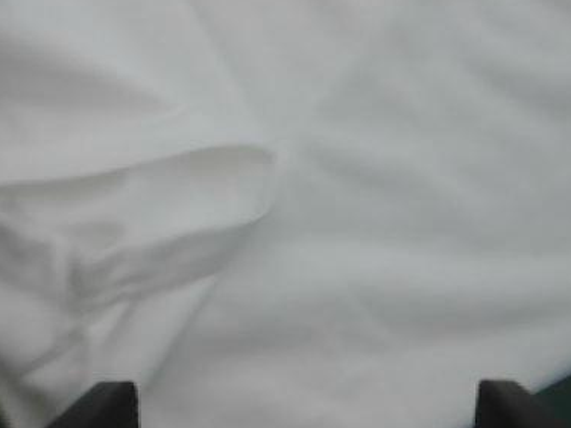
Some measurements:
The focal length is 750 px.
please estimate depth for the T-shirt located at (435, 182)
(in cm) Leave out the unit. Answer: 30.7
What is the depth value of point (107, 398) in cm? Leave out the unit. Answer: 10.7
the depth at point (541, 131) in cm? Leave out the unit. Answer: 31.1
What distance is there between point (0, 404) and the T-shirt located at (435, 182) in cm? Leave out the unit. Answer: 18.7
I'd like the distance from the camera to point (304, 202). (in cm) Leave out the unit. Answer: 30.0
What distance separates point (561, 113) from the camera in cm? Leave out the unit. Answer: 31.2
For this image, determine the depth of point (327, 122). (in cm) Leave out the unit. Answer: 30.5
